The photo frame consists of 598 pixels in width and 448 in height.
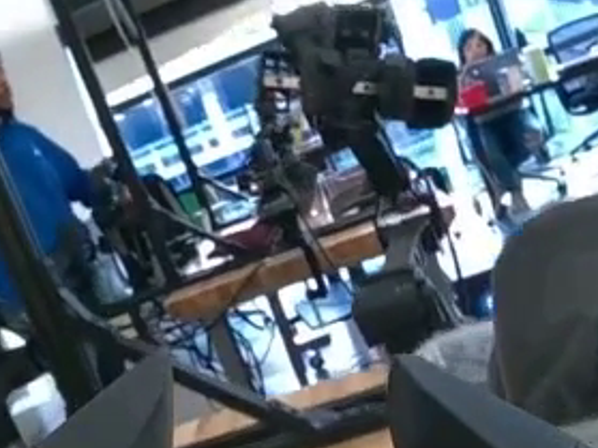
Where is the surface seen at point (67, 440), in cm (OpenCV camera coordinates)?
(-2.5, 2.3, 7.1)

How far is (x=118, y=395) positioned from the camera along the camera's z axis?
0.282ft

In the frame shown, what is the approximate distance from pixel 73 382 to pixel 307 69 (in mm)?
419

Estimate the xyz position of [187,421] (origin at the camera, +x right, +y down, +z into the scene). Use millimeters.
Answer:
(-149, 262, 900)

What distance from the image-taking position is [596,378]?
1.396 ft

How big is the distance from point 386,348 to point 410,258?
0.327ft

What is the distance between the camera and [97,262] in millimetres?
2140

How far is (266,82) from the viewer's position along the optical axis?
654mm

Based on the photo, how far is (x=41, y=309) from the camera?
28.55 inches

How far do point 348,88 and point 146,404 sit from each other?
58.1 cm

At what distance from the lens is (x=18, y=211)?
71.7 cm

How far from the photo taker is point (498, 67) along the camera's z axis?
4.230 meters

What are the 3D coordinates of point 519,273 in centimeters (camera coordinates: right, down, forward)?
(15.2, 3.5, 50.2)

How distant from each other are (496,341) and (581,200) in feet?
0.373

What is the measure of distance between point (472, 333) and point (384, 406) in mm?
251

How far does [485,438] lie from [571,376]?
38.8cm

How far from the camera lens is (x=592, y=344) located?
0.437 m

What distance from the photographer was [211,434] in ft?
2.769
